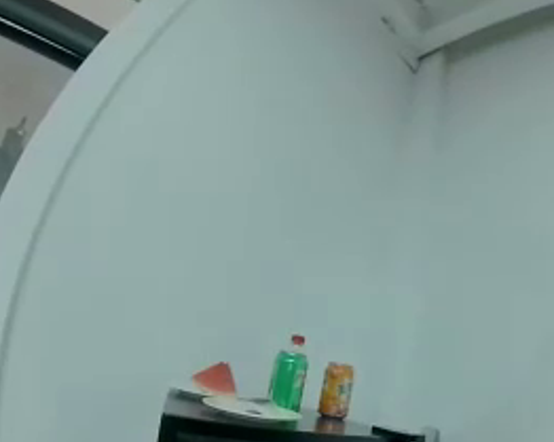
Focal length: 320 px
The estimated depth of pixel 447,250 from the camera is 94 cm.
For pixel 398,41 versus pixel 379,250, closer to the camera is pixel 379,250.
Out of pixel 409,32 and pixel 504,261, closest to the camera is pixel 504,261.
